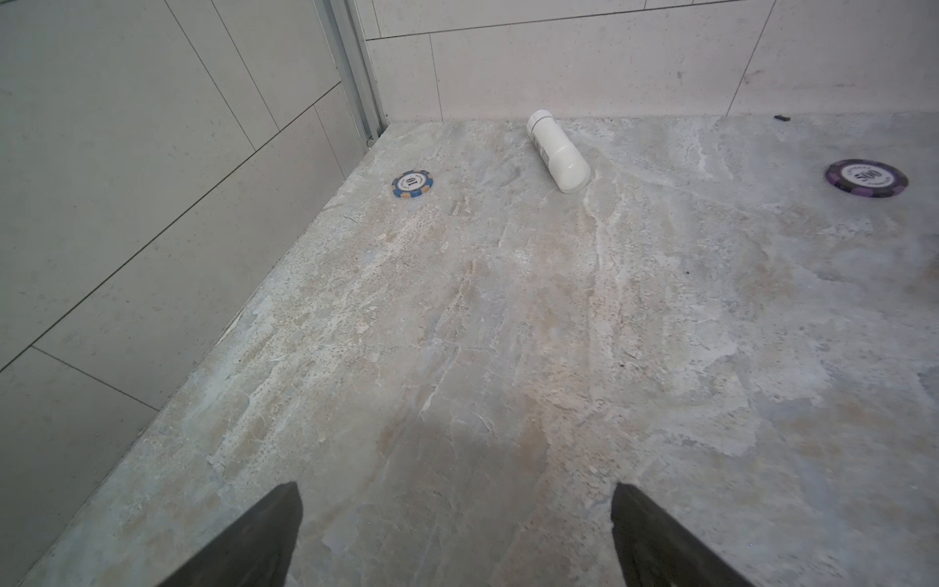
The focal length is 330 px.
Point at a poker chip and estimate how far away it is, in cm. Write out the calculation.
Position in the image: (412, 184)
Opposite edges: (393, 188), (432, 179)
Apparent span = √((432 − 393)² + (188 − 179)²) = 40 px
True span ≈ 4.0 cm
Distance from the camera = focal length × true span / apparent span = 330 × 4.0 / 40 = 33.0 cm
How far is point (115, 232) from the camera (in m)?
0.215
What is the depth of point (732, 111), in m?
0.320
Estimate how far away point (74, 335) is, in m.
0.204
